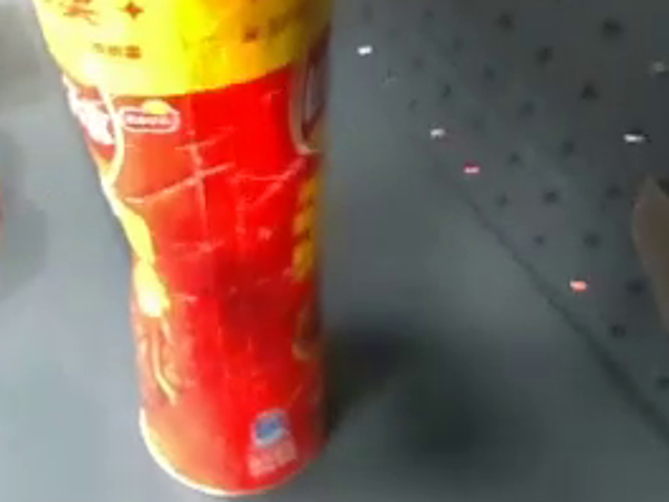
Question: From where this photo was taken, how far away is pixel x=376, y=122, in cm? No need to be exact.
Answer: 45 centimetres

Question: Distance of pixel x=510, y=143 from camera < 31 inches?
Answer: Yep

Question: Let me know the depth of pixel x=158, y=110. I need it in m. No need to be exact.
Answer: 0.16 metres

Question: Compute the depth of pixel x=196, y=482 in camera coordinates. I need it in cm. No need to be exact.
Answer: 28 centimetres

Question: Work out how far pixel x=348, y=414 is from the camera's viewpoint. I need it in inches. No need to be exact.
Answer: 13 inches

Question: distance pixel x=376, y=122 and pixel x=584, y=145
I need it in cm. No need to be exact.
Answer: 15 centimetres

